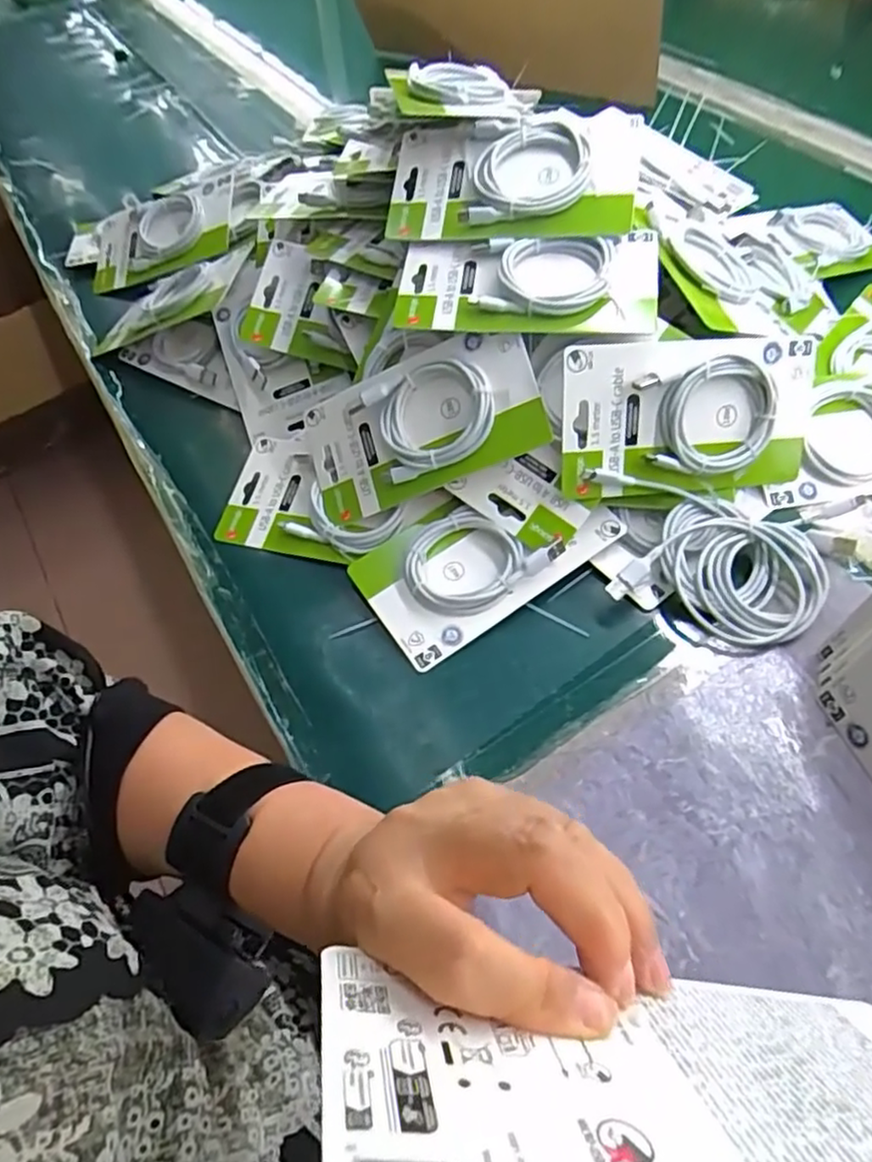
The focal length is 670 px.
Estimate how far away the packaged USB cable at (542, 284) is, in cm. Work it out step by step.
Endpoints: (399, 284), (659, 284)
True size ≈ 18.4 cm
Apparent size = 659 - 399 = 260 px
Distance from the camera = focal length · true size / apparent size = 670 · 18.4 / 260 = 47.4 cm
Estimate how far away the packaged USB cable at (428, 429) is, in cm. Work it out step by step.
Endpoints: (313, 468), (533, 376)
True size ≈ 17.2 cm
Apparent size = √((533 - 313)² + (468 - 376)²) = 238 px
Distance from the camera = focal length · true size / apparent size = 670 · 17.2 / 238 = 48.4 cm
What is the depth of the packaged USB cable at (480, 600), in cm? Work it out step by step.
Endpoints: (401, 651), (612, 512)
True size ≈ 18.1 cm
Apparent size = √((612 - 401)² + (651 - 512)²) = 253 px
Distance from the camera = focal length · true size / apparent size = 670 · 18.1 / 253 = 47.9 cm
